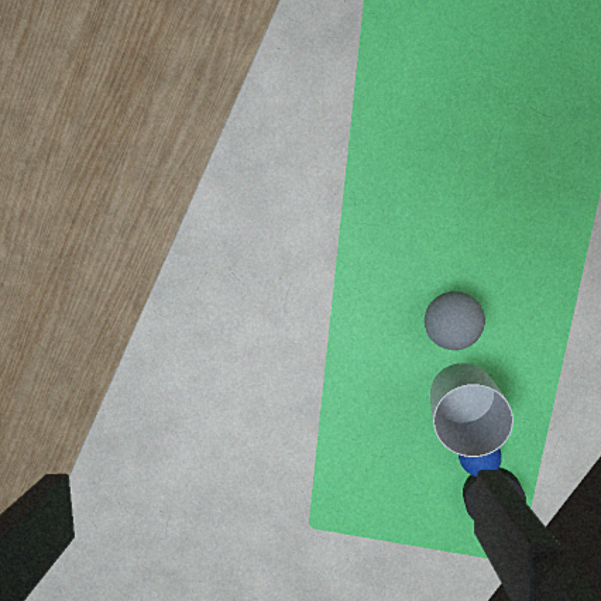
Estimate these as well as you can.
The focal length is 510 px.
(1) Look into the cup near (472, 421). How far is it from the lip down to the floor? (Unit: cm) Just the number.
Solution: 7
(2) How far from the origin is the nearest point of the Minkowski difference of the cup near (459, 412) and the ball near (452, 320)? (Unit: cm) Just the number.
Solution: 2
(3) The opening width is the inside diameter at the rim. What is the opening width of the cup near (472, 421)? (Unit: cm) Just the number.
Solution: 7
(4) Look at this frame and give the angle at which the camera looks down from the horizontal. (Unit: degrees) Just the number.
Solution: 76
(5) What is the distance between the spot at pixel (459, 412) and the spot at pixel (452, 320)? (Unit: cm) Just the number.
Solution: 12
